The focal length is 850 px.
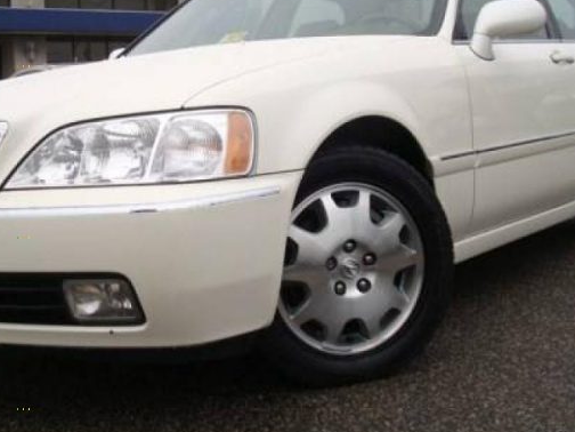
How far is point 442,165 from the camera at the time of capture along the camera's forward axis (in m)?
2.94

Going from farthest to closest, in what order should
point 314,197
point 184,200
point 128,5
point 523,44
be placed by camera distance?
point 128,5, point 523,44, point 314,197, point 184,200

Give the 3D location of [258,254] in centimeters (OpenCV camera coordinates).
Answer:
(-8, 10, 222)

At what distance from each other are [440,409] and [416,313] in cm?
34

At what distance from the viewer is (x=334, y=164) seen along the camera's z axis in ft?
8.28

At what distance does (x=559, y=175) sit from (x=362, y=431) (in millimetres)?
1842

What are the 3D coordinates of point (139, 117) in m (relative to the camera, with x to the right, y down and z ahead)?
(-0.39, -0.26, 2.22)

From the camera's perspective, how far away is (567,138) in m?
3.73

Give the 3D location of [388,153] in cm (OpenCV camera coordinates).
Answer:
(32, -20, 274)

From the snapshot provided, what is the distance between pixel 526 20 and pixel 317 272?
1.39m

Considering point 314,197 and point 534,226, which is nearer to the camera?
point 314,197

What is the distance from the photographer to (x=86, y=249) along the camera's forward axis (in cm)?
208

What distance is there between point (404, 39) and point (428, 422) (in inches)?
51.9

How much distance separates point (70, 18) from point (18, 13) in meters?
1.65

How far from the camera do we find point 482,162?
10.3ft

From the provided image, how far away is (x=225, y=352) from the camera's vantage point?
88.4 inches

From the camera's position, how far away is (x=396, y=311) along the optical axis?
8.82ft

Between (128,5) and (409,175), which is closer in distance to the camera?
(409,175)

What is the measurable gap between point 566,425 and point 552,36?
213 cm

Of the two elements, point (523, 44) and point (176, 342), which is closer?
point (176, 342)

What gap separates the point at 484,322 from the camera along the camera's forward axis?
3294 millimetres

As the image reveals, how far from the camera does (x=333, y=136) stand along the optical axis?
2.63 m

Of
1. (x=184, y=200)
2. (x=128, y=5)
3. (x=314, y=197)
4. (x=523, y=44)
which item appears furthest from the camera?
(x=128, y=5)
